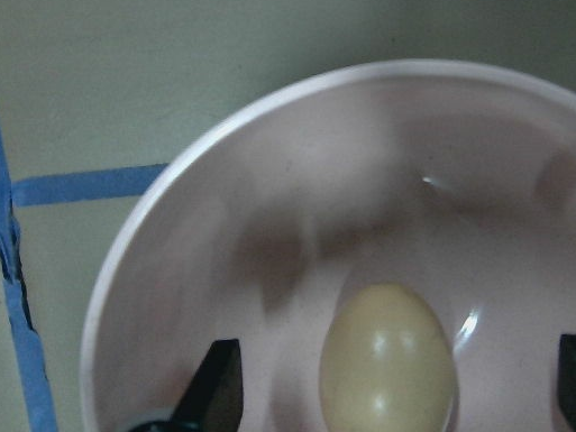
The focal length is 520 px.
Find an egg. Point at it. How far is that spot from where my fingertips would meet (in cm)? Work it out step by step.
Where the fingertips would meet: pixel (395, 350), depth ≈ 16.0 cm
Egg: pixel (389, 376), depth ≈ 15.4 cm
Ahead = object depth − fingertip depth = 15.4 − 16.0 = -0.6 cm
Right of the fingertips ≈ -0.2 cm
Down from the fingertips ≈ 0.6 cm
Distance = √(ahead² + right² + down²) = √((-0.6)² + (-0.2)² + 0.6²) = 0.9 cm
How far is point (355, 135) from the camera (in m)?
0.160
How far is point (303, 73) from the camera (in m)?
0.175
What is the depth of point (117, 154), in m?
0.177
